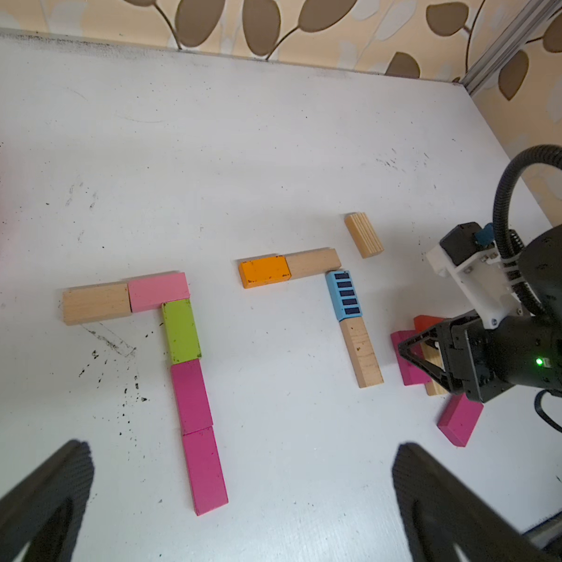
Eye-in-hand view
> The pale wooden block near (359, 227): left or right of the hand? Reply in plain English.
It's right for the pale wooden block near (359, 227).
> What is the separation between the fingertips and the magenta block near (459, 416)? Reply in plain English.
I estimate 37.3cm.
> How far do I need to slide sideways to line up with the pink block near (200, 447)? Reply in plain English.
It's 4.0cm to the left.
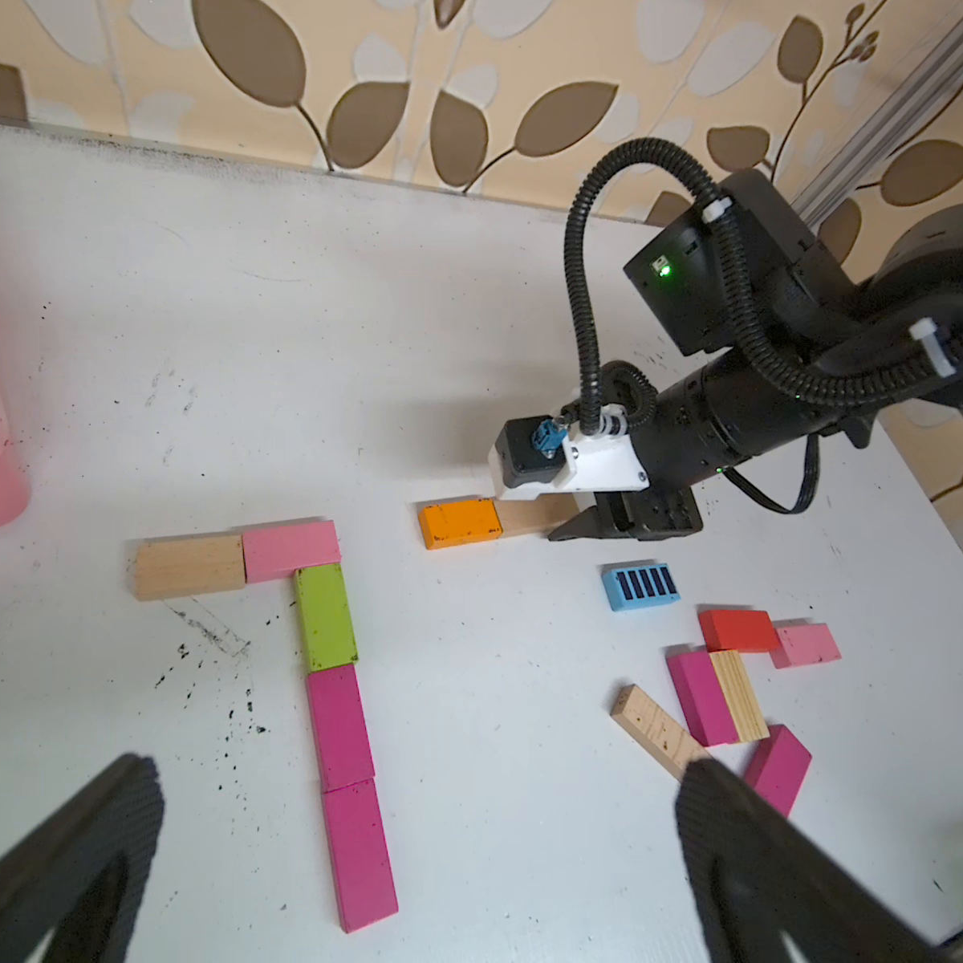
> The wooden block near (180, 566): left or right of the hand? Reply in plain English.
It's left for the wooden block near (180, 566).
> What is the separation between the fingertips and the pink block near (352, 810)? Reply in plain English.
I estimate 23.1cm.
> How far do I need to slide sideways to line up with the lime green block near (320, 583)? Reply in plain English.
It's 6.5cm to the left.
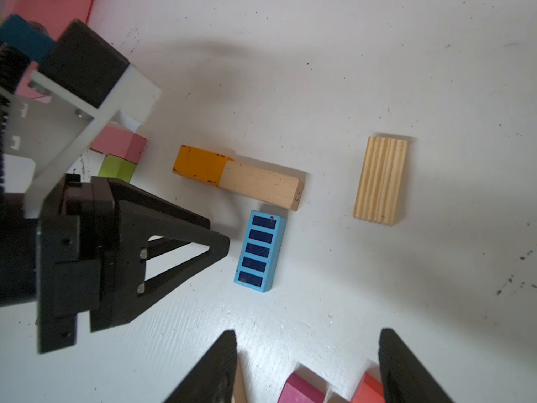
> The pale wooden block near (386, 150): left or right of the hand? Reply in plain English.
It's right for the pale wooden block near (386, 150).
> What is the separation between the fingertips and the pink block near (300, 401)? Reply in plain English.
I estimate 10.1cm.
